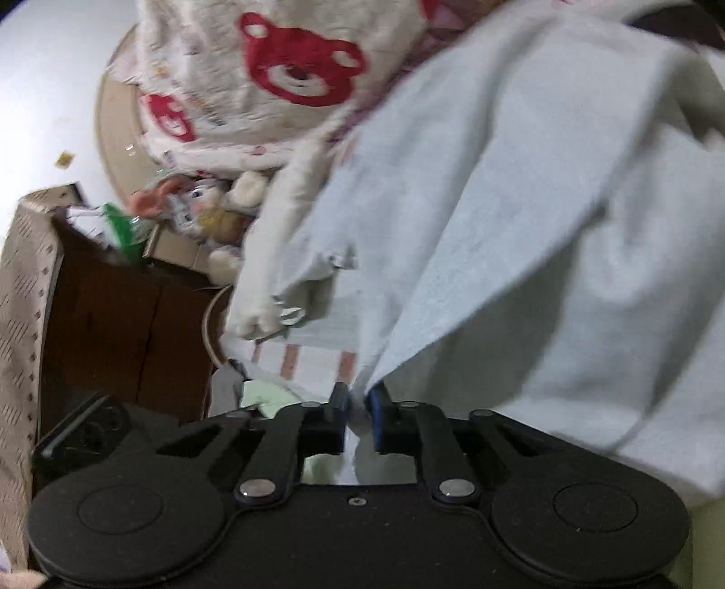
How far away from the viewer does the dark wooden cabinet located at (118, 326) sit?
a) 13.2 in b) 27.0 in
b
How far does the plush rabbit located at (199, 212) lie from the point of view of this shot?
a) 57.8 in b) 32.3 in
b
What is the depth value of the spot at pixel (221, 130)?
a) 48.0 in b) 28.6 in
b
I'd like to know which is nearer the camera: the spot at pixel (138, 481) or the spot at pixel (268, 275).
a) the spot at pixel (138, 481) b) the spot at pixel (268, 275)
a
